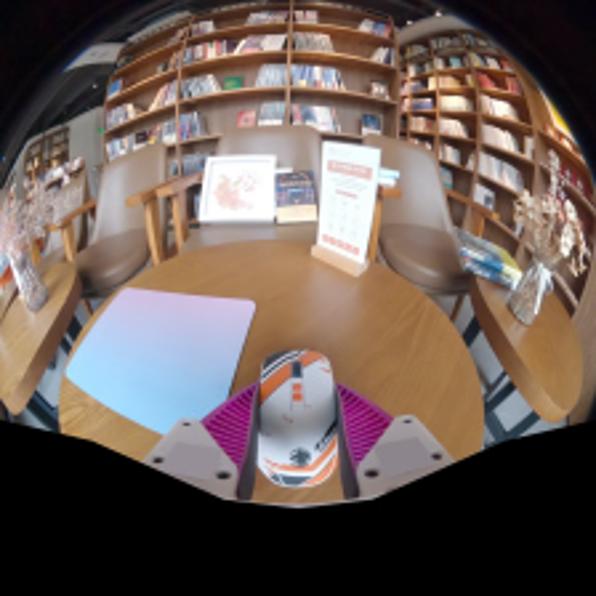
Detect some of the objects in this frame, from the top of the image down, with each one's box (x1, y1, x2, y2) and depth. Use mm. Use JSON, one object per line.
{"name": "stack of books", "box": [258, 101, 285, 125], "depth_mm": 1295}
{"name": "stack of books", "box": [290, 104, 341, 133], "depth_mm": 1341}
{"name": "stack of books", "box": [178, 112, 208, 141], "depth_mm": 1286}
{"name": "brown leather chair", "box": [181, 125, 322, 253], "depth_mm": 825}
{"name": "brown leather chair", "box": [365, 136, 468, 295], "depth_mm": 780}
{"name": "white sign with stand", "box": [311, 141, 380, 277], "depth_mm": 322}
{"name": "brown leather chair", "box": [59, 144, 168, 298], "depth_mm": 684}
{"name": "white framed picture", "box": [200, 154, 277, 224], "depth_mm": 807}
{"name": "pink blue mouse pad", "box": [67, 287, 255, 434], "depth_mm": 236}

